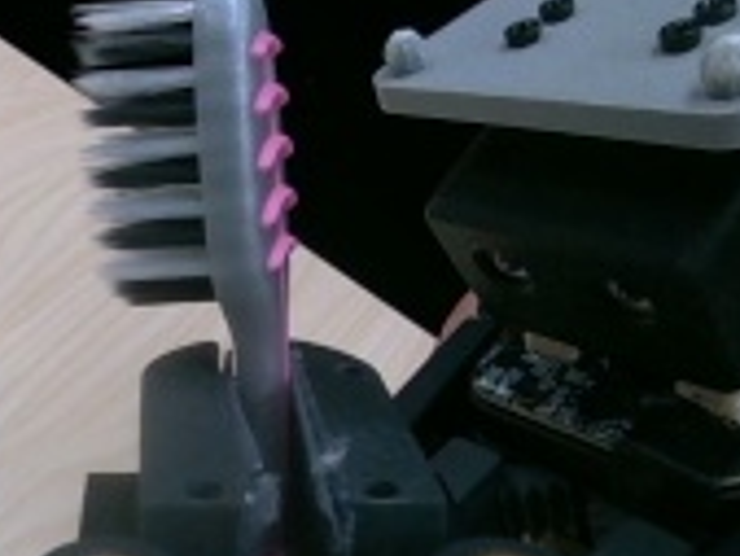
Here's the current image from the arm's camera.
Do you have the bristles in sight?
Answer: Yes.
Give the depth of the point at (x=190, y=518) relative to the camera. Reply in plain English.
Answer: Close to 76 millimeters.
